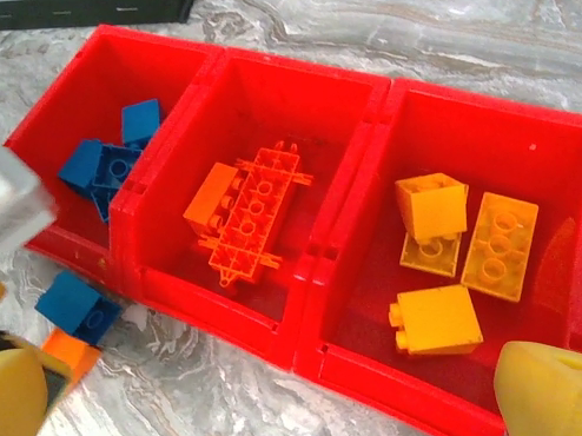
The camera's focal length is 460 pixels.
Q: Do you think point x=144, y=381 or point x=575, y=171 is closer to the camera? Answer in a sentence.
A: Of point x=144, y=381 and point x=575, y=171, the camera is closer to point x=575, y=171.
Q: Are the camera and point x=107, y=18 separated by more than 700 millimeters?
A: no
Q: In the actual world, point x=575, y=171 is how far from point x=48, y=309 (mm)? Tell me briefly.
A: Between point x=575, y=171 and point x=48, y=309, the distance is 331 millimeters.
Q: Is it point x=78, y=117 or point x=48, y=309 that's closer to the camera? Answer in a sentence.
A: Comparing point x=78, y=117 and point x=48, y=309, the smaller distance from the camera belongs to point x=48, y=309.
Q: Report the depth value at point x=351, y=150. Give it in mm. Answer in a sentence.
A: Relative to the camera, point x=351, y=150 sits at a depth of 264 millimeters.
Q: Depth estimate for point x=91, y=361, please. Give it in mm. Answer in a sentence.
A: The distance between the camera and point x=91, y=361 comes out to 307 millimeters.
